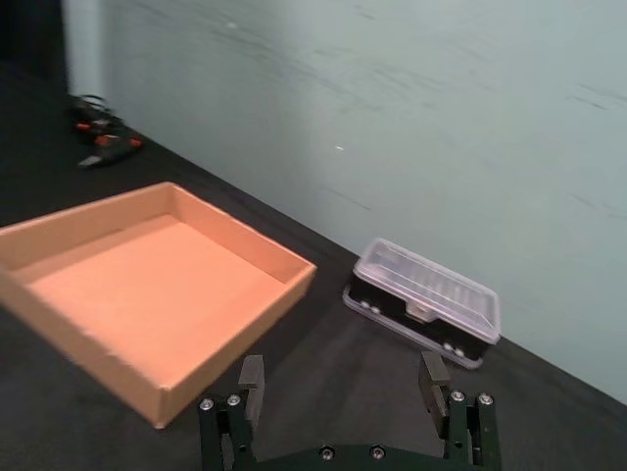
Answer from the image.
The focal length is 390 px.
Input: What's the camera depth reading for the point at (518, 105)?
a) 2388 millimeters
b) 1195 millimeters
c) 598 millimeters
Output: c
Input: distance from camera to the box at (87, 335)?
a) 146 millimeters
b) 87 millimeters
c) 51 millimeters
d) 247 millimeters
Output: d
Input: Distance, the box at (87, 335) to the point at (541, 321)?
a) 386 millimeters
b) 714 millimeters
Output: b
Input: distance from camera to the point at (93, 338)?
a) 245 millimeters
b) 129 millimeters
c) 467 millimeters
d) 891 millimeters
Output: a
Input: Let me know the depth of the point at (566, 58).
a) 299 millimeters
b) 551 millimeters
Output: b
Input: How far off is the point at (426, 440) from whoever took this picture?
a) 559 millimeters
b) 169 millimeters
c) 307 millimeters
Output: c
